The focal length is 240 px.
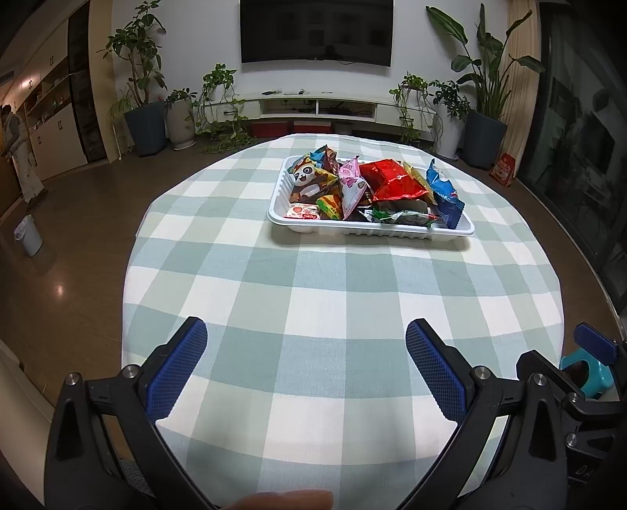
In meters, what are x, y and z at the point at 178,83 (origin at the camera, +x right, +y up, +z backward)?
(-1.241, 1.648, -1.703)

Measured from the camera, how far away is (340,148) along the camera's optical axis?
52.4 cm

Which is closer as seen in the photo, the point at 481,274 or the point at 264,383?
the point at 264,383

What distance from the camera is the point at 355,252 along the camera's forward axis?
28.0cm

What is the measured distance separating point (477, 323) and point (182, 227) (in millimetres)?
388

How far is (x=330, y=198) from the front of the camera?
30.1 cm

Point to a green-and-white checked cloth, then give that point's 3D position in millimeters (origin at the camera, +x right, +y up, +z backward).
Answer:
(313, 297), at (8, -43, -234)

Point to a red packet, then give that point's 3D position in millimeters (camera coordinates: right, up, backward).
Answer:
[392, 184], at (111, 89, -292)

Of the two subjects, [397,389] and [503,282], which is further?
[503,282]

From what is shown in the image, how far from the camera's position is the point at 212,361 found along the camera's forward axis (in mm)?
182

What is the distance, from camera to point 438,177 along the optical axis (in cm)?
33.3

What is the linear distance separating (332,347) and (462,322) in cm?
13.9

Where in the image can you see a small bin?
(28, 235)

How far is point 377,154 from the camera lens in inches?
20.71

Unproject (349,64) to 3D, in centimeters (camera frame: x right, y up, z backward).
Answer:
(40.6, 173.5, -173.0)

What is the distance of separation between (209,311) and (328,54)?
2.344 meters

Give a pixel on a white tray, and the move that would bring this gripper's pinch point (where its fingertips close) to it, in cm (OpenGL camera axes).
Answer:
(309, 227), offset (0.5, 6.5, -16.0)

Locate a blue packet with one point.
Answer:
(443, 192)

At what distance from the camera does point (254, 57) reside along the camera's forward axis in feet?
5.389

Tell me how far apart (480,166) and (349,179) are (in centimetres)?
248.1

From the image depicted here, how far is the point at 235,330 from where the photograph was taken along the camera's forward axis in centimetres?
20.5

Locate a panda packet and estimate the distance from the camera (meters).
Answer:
[309, 176], 0.316 meters

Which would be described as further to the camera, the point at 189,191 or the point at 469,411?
the point at 189,191
